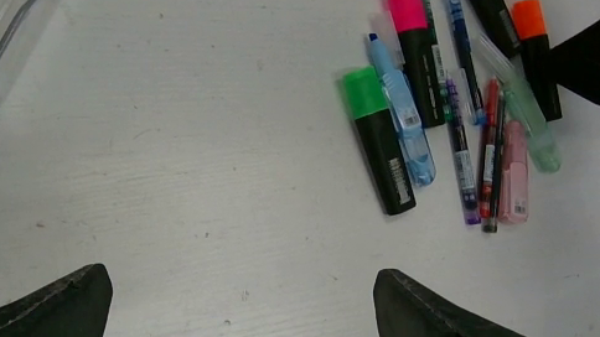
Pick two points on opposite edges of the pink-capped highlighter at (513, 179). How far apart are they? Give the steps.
True span: about 8.6 cm
Opposite edges: (513, 120), (513, 223)
Apparent span = 223 - 120 = 103 px
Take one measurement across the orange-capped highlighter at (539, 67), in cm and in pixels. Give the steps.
True span: about 10.4 cm
Opposite edges: (524, 0), (551, 119)
Apparent span = sqrt((551 - 524)^2 + (119 - 0)^2) = 122 px
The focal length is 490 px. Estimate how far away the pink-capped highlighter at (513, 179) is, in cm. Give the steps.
Distance from the camera = focal length * true span / apparent span = 490 * 8.6 / 103 = 40.9 cm
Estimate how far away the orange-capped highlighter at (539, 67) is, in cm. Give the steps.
Distance from the camera = focal length * true span / apparent span = 490 * 10.4 / 122 = 41.8 cm
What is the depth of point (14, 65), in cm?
26.5
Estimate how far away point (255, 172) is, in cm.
31.6
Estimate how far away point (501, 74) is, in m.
0.397
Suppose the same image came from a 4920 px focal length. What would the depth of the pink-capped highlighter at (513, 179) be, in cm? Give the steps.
Distance from the camera = focal length * true span / apparent span = 4920 * 8.6 / 103 = 410.8 cm
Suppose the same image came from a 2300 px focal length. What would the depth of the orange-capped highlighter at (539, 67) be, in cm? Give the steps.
Distance from the camera = focal length * true span / apparent span = 2300 * 10.4 / 122 = 196.1 cm
